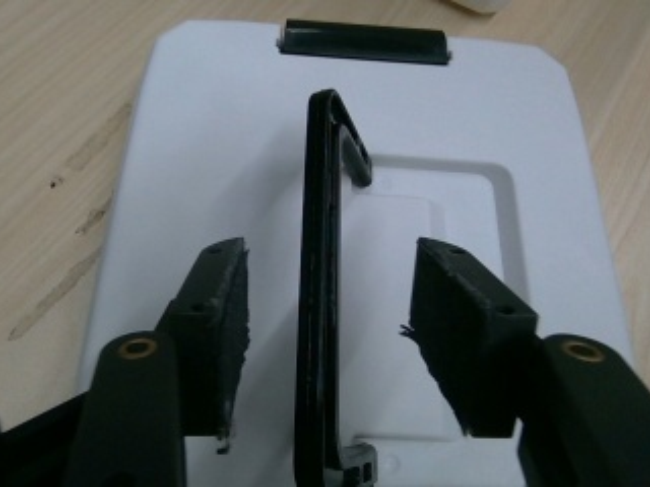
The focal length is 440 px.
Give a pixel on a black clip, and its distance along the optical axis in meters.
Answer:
[364, 39], 0.181 meters

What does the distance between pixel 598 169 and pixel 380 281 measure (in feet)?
0.42

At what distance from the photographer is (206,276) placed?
8.5 centimetres

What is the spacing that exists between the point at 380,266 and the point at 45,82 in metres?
0.17

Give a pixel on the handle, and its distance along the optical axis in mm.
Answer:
[321, 252], 106 mm

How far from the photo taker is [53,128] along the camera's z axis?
0.603 feet

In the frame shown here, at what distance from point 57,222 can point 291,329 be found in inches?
4.23

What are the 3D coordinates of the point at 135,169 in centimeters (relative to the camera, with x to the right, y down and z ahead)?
(-6.9, -2.7, 15.5)

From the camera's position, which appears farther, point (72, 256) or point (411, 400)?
point (72, 256)

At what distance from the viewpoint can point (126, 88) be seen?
19.5 centimetres

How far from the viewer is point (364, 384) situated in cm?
13.8

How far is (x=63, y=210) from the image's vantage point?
17.2 cm

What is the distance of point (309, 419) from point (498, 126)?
0.449ft

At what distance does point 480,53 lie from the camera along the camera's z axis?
188 millimetres

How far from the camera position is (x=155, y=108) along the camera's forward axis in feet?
0.54

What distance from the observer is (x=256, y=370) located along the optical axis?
5.42 inches

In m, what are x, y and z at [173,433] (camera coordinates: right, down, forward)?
(-0.018, 0.023, 0.052)

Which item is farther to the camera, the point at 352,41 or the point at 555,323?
the point at 352,41

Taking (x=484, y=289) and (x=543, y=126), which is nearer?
(x=484, y=289)
